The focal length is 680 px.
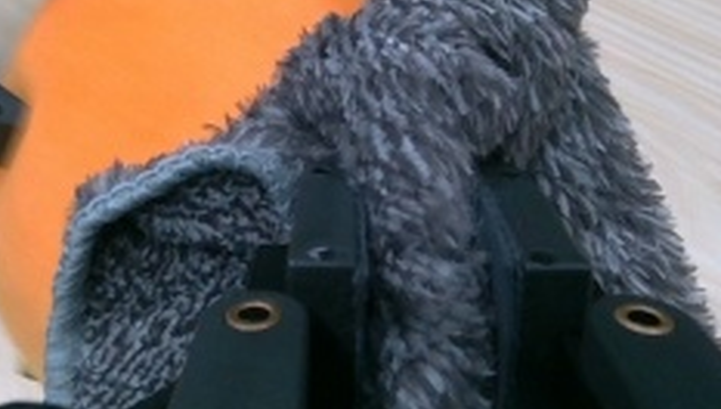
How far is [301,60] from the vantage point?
0.307 feet

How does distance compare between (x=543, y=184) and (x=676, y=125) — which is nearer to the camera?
(x=543, y=184)

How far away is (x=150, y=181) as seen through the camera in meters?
0.093

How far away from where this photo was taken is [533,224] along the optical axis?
3.09 inches

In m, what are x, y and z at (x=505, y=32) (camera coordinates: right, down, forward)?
(0.020, -0.023, 0.090)

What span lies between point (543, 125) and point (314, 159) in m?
0.033

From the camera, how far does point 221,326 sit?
0.066 meters

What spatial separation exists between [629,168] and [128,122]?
0.317ft

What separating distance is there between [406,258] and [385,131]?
0.053ft

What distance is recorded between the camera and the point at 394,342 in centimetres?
8.0

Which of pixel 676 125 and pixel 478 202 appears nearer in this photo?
pixel 478 202

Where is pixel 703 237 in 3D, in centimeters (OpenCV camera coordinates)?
(10.4, 0.9, 20.7)

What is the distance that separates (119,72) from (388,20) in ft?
0.270

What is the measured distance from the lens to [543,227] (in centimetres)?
7.8

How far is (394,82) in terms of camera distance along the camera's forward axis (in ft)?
0.285

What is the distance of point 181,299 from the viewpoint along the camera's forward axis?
0.096 meters

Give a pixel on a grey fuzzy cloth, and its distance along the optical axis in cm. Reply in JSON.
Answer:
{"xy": [462, 113], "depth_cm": 8.9}

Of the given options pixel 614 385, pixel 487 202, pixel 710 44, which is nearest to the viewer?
pixel 614 385
